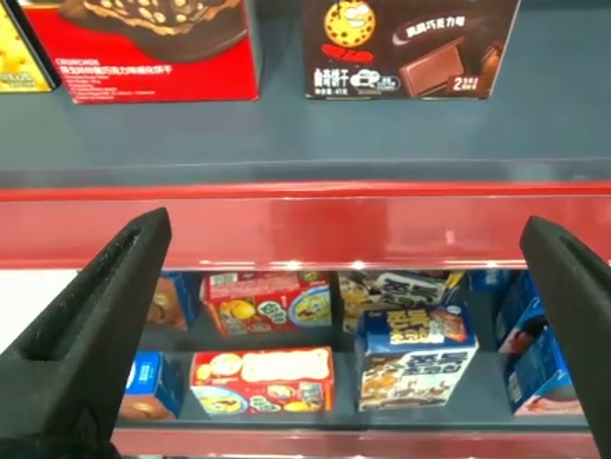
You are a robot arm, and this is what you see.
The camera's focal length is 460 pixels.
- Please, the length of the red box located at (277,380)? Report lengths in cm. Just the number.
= 15.1
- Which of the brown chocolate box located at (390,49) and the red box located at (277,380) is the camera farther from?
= red box
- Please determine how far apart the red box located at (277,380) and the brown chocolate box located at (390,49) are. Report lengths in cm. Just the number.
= 36.5
